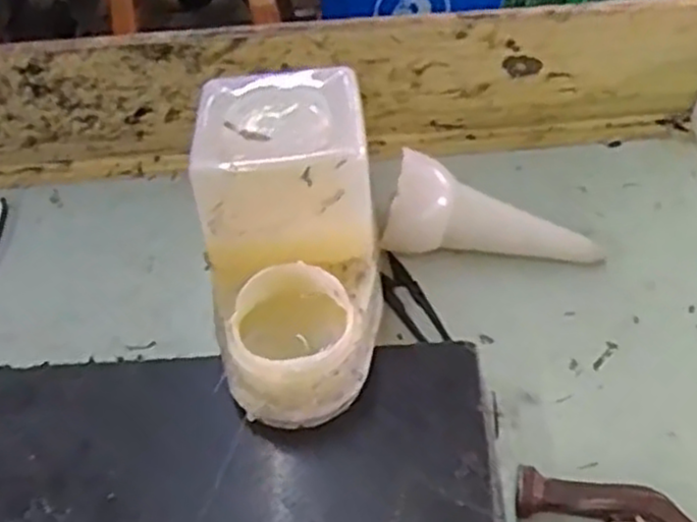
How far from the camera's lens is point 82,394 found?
1.583ft

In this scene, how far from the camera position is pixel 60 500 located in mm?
435

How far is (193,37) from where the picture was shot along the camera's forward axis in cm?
55.1

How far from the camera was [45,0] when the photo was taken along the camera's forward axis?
2014 millimetres

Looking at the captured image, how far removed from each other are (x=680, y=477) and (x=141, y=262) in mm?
392

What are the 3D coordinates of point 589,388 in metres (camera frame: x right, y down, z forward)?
(0.154, 0.082, 0.496)

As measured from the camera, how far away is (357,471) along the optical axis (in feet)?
1.438

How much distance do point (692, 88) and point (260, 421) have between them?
418 mm

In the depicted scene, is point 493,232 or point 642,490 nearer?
point 642,490

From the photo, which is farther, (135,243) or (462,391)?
(135,243)

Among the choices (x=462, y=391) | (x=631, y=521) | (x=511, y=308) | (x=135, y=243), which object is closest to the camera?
(x=631, y=521)

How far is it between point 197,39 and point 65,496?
12.34 inches

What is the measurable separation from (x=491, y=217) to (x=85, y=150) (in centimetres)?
33.4

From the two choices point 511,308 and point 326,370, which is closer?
point 326,370

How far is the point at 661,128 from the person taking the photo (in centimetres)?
63.1

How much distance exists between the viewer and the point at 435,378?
470 mm

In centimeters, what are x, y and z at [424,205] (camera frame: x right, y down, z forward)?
(5.1, -3.7, 53.2)

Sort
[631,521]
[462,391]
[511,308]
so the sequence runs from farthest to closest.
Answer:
[511,308] > [462,391] > [631,521]

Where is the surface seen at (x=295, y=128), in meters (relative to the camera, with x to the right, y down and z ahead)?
(-0.032, -0.078, 0.472)

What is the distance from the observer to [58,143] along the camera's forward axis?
0.635 meters

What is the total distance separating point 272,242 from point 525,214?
7.40 inches

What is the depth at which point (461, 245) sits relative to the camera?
1.809 ft

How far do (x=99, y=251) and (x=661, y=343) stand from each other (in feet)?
1.334
